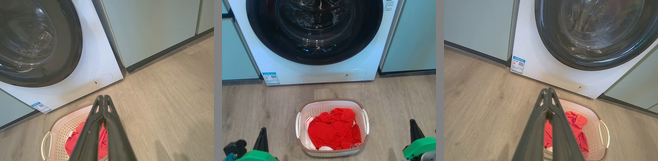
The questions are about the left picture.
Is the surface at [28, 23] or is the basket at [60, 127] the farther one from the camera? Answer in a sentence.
The basket at [60, 127] is further away.
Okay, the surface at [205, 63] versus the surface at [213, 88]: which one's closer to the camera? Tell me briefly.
the surface at [213, 88]
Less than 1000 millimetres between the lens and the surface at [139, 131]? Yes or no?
yes
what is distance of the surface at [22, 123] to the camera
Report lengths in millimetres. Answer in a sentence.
I'd say 821 millimetres.
